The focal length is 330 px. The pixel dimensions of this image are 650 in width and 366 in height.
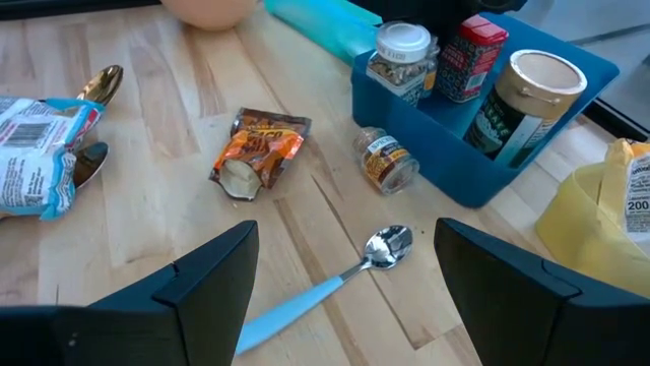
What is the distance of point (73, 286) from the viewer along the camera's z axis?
231 mm

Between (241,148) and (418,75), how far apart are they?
0.171 meters

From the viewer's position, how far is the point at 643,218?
0.759ft

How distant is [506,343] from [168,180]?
289 millimetres

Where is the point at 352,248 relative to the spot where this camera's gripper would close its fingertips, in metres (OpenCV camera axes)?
(0.013, 0.037, 0.160)

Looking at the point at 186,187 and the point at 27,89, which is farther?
the point at 27,89

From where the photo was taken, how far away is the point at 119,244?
0.832ft

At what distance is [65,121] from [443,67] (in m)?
0.386

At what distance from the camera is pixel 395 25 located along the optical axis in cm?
27.9

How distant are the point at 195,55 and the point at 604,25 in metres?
3.380

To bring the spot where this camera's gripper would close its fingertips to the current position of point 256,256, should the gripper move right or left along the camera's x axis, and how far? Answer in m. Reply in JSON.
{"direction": "left", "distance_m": 0.031}

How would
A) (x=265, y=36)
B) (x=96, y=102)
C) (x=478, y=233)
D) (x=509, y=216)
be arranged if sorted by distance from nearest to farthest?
(x=478, y=233) → (x=509, y=216) → (x=96, y=102) → (x=265, y=36)

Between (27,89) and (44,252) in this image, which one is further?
(27,89)

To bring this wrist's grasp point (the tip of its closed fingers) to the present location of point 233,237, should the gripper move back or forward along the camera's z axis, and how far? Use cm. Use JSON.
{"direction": "back", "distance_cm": 1.9}

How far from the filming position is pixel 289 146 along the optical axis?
306 mm

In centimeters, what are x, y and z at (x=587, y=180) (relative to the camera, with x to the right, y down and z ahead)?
(20.4, 0.0, 25.3)

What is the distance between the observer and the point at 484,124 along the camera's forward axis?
0.945 feet

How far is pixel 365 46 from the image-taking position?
1.322 ft

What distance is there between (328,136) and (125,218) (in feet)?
0.658

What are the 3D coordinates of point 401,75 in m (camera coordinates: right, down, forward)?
(0.068, -0.091, 0.288)

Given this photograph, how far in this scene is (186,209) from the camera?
10.96 inches

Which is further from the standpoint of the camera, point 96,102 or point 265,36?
point 265,36

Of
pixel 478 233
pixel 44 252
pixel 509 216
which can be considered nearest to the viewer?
pixel 478 233

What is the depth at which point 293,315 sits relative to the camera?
0.732 ft

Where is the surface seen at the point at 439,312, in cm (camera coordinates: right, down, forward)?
(8.5, 9.7, 24.1)

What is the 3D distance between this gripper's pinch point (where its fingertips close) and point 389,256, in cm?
15.7

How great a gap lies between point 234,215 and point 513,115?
0.241 meters
